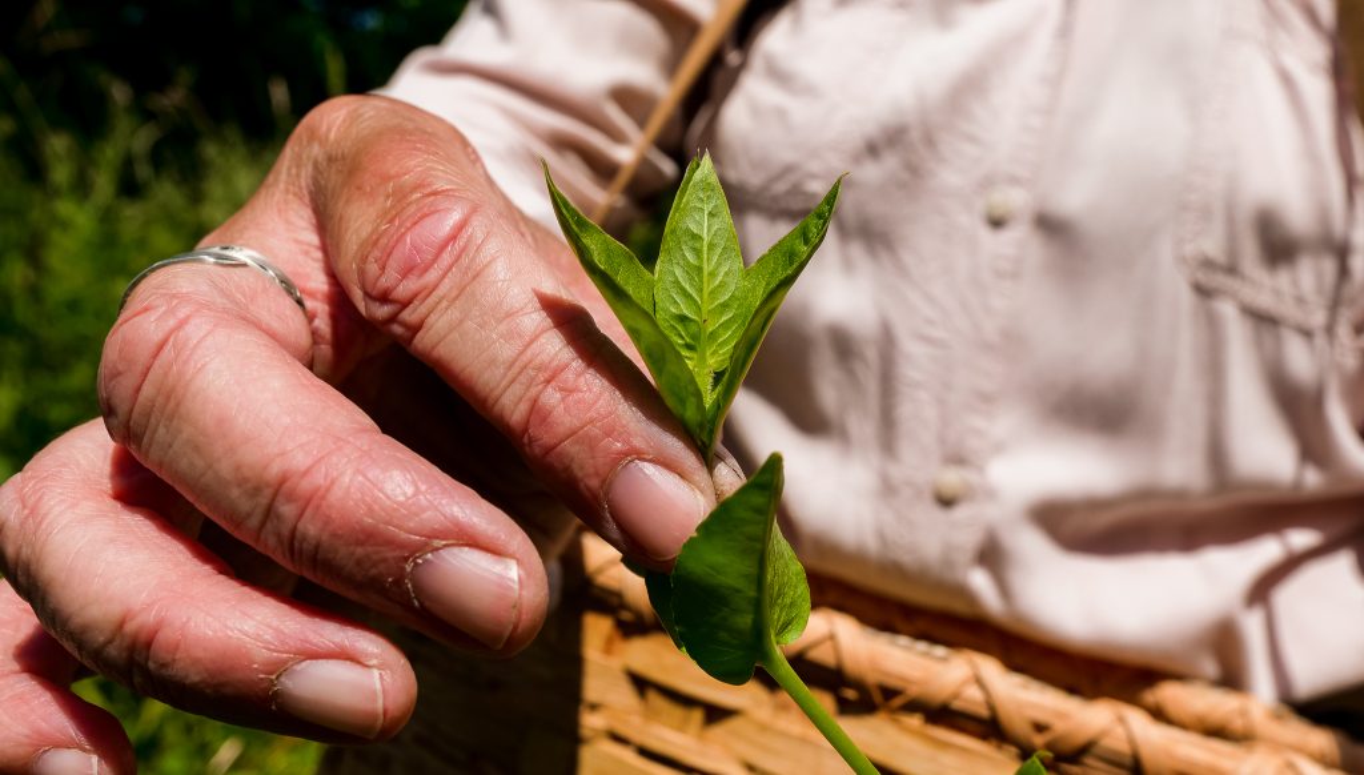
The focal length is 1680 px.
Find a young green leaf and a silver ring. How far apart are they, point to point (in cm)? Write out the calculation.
Young green leaf: pixel (632, 306), depth ≈ 17.0 cm
Silver ring: pixel (221, 261), depth ≈ 23.0 cm
Offset in the image plane ≈ 5.9 cm
Depth offset = 23.0 - 17.0 = 6.0 cm
Straight-line distance = √(offset in the image plane² + depth offset²) = √(5.9² + 6.0²) = 8.4 cm
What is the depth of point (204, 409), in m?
0.198
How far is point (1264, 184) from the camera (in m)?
0.306
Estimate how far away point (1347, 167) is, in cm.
31.3
